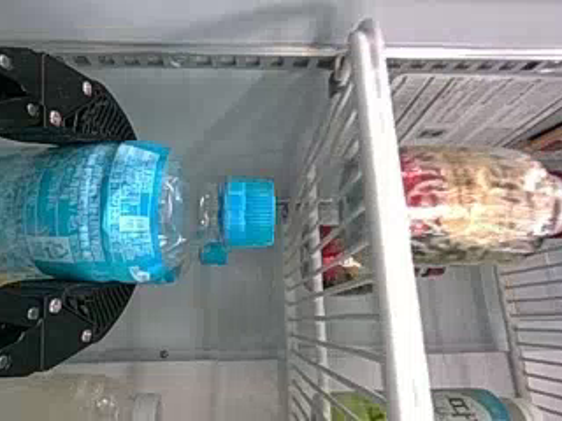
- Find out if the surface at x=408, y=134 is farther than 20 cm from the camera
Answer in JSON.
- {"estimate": true}
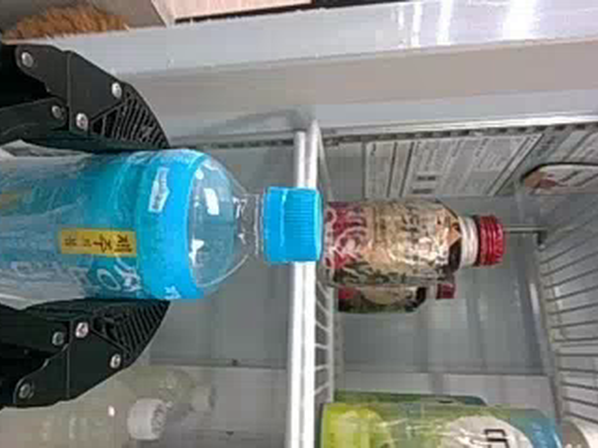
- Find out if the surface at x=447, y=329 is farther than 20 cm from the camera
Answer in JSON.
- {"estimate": true}
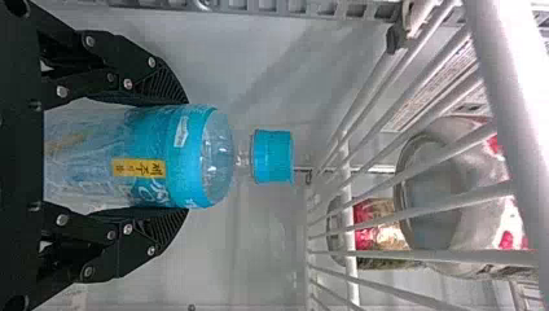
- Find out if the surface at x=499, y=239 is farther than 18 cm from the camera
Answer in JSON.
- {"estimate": false}
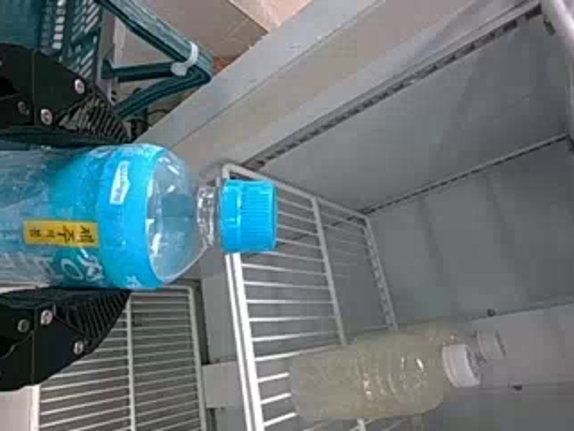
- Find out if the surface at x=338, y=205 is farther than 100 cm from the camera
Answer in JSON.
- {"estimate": false}
